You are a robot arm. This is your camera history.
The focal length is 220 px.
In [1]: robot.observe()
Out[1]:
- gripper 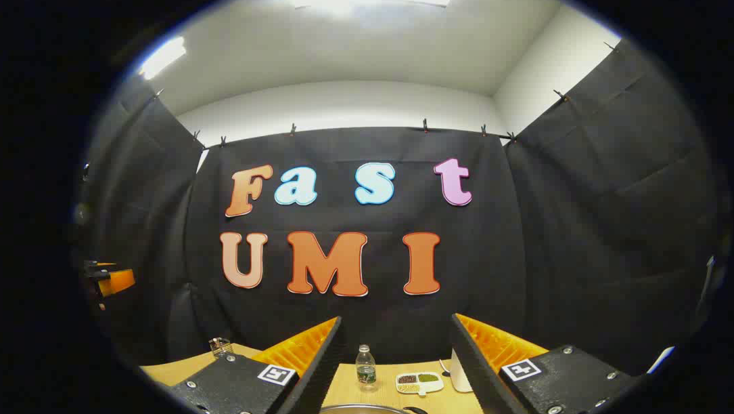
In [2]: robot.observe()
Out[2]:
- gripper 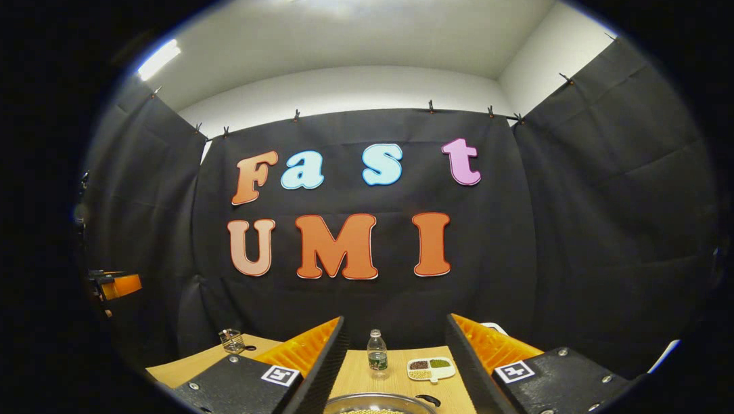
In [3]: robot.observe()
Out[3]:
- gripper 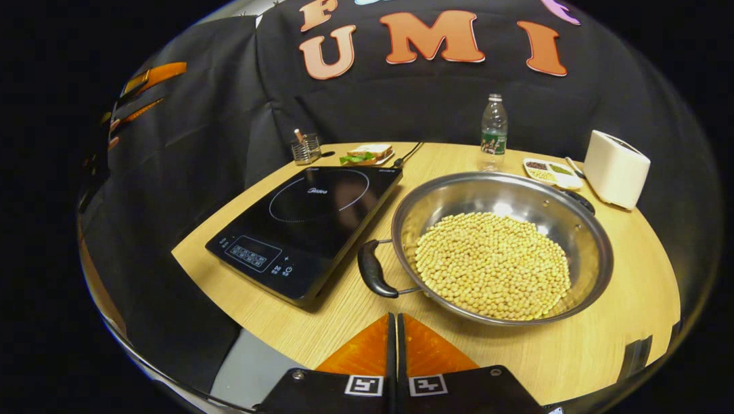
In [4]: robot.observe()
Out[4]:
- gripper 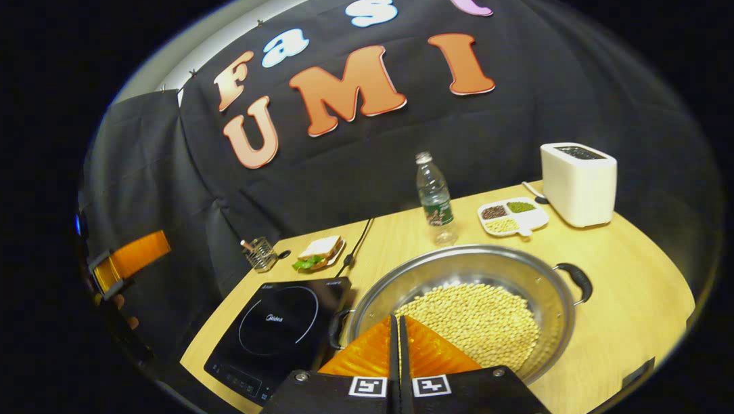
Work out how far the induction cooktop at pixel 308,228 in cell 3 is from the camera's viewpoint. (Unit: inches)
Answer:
12.1 inches
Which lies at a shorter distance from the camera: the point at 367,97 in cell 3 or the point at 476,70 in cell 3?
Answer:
the point at 476,70 in cell 3
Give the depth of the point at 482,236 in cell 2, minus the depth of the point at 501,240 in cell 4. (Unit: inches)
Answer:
20.3 inches
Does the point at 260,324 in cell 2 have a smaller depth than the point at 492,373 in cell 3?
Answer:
no
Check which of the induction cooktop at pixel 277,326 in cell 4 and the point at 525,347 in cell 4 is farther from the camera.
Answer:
the induction cooktop at pixel 277,326 in cell 4
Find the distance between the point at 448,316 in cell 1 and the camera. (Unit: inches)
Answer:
32.6 inches
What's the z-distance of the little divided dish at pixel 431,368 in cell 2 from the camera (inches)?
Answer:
19.8 inches
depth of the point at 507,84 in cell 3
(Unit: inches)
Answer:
21.1 inches
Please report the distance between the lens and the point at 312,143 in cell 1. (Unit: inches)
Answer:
47.9 inches
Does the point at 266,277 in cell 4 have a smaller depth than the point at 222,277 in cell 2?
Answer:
yes
